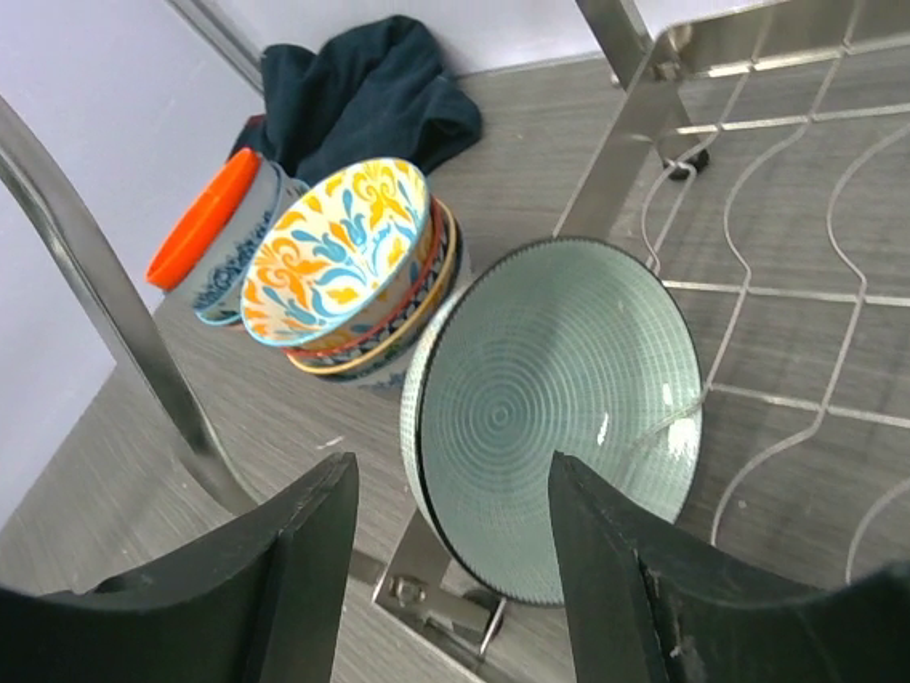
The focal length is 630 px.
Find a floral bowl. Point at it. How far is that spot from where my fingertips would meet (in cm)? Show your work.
Where the fingertips would meet: at (451, 467), depth ≈ 14.9 cm
Floral bowl: at (338, 260), depth ≈ 38.1 cm
Forward = object depth - fingertip depth = 38.1 - 14.9 = 23.2 cm
Right of the fingertips ≈ -7.2 cm
Down from the fingertips ≈ -9.7 cm
Distance = sqrt(forward^2 + right^2 + down^2) = sqrt(23.2^2 + (-7.2)^2 + (-9.7)^2) = 26.2 cm
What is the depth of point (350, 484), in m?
0.140
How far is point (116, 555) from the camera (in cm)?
49.9
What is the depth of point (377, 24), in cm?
55.9
